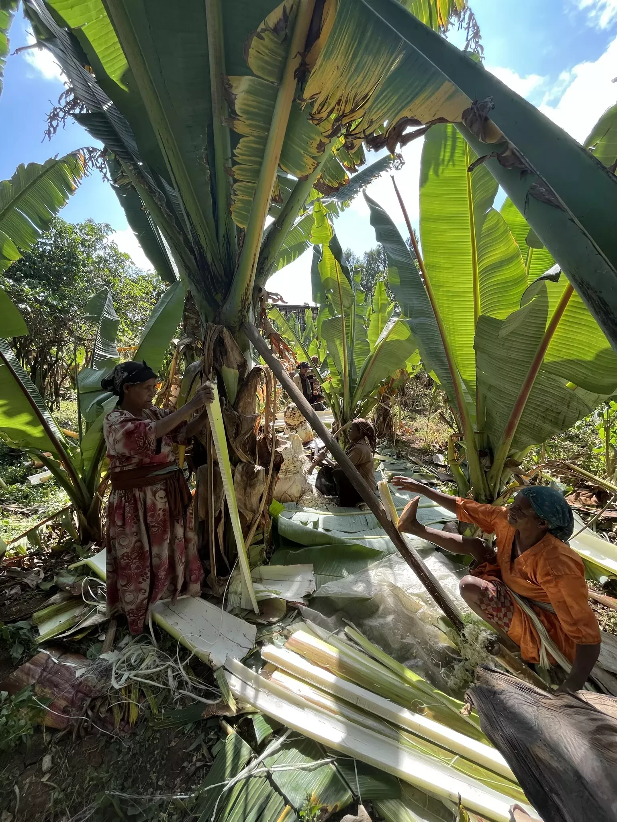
What's the actual width across the large green leaf at x=464, y=244 (meters)?

0.54 metres

Depth of the large green leaf at x=464, y=244 from the viewer (meters)?

2.46 metres

Camera distance of the teal head wrap (meters)?

1.74 metres

